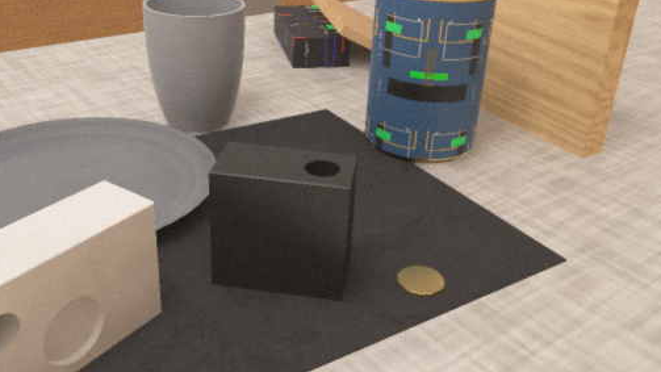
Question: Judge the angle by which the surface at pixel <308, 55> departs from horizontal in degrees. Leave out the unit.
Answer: 90

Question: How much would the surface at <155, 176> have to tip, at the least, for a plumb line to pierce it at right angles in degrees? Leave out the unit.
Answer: 0

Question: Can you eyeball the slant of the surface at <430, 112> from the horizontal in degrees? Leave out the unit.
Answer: 90

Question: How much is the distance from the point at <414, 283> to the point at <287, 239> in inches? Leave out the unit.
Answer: 2.6

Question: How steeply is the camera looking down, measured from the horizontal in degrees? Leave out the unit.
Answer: 29

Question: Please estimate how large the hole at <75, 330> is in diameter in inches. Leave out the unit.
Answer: 1.1

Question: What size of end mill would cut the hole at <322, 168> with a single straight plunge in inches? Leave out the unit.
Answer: 0.6

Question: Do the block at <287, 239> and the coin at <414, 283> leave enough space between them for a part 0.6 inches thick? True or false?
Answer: true

